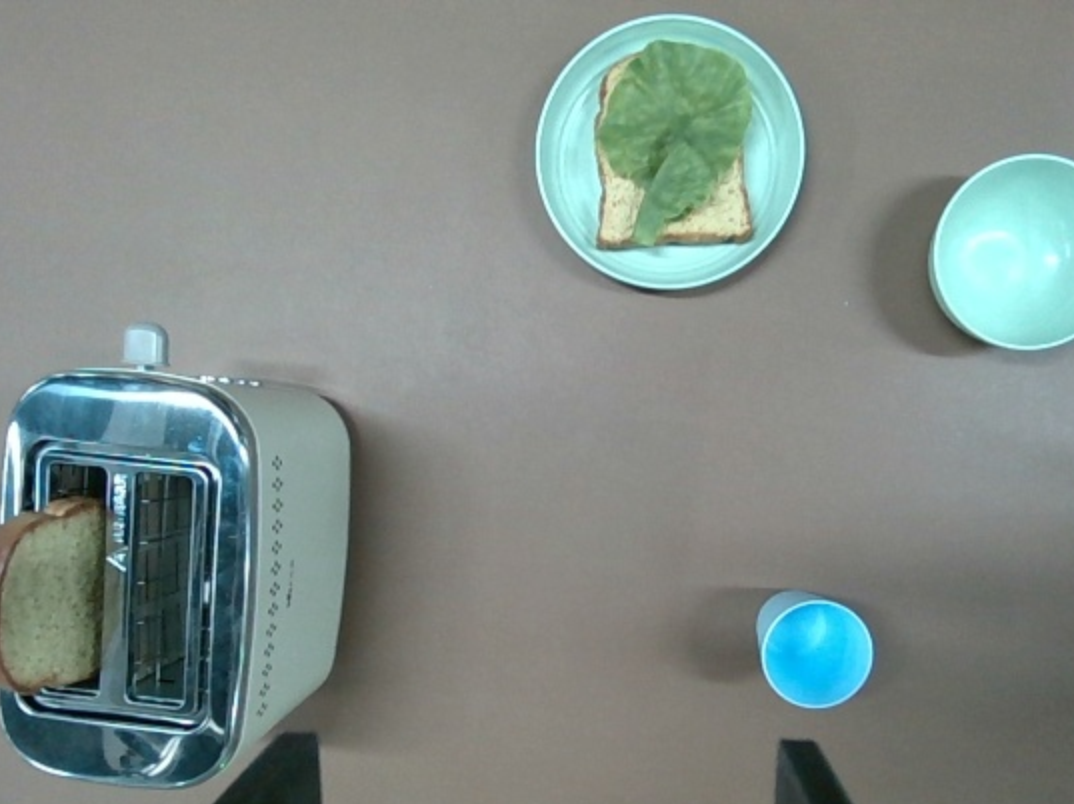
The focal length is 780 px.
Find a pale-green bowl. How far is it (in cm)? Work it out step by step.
Pixel: (1029, 251)
Edge pixels: (1030, 155), (1030, 349)
Span in the image = 349 - 155 = 194 px
Real span ≈ 13.7 cm
Depth = focal length · real span / span in the image = 780 · 13.7 / 194 = 55.1 cm
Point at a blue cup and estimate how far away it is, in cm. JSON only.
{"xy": [817, 645], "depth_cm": 59.8}
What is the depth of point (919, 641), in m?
0.62
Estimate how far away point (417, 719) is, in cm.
64.2
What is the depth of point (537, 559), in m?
0.63
